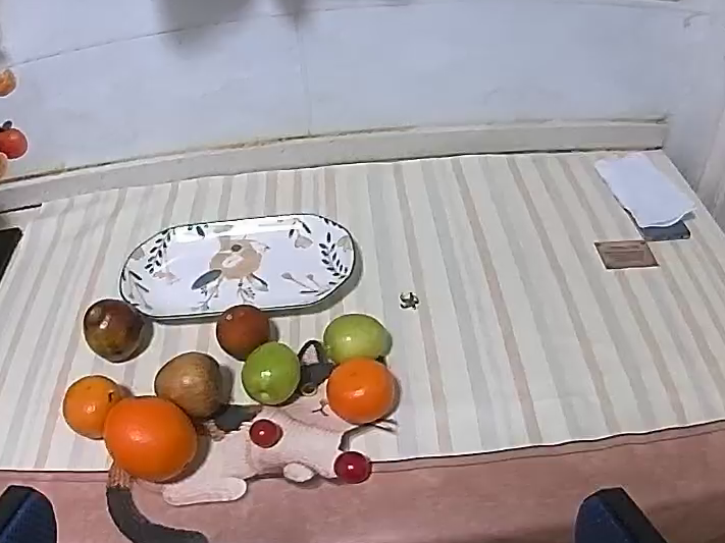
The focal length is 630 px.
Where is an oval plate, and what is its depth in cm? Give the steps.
Location: (287, 261)
Edges: (120, 278), (355, 256)
Size in the image = √((355 − 120)² + (278 − 256)²) = 236 px
True size ≈ 28.5 cm
Distance = focal length × true size ÷ size in the image = 630 × 28.5 ÷ 236 = 76.1 cm
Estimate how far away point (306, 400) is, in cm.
62.1
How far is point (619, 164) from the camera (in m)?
0.82
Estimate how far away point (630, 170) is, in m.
0.81
